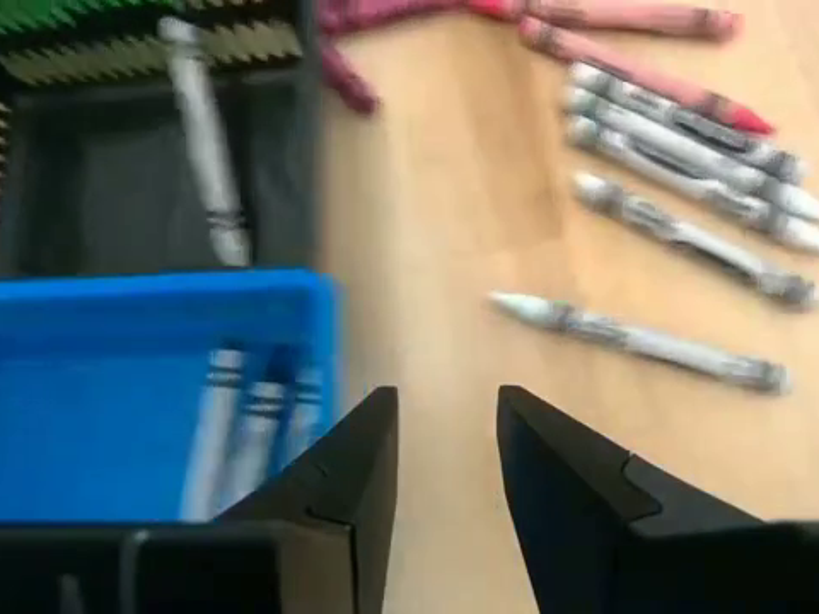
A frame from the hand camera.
If columns are counted from the image's right edge, is the silvery grey crayon at (751,150)'s column number minus the red crayon at (550,40)'s negative or positive?
Options: negative | positive
negative
In the image, which direction should the silvery grey crayon at (751,150) be nudged to increase its distance from the red crayon at (550,40), left or right?
Options: left | right
right
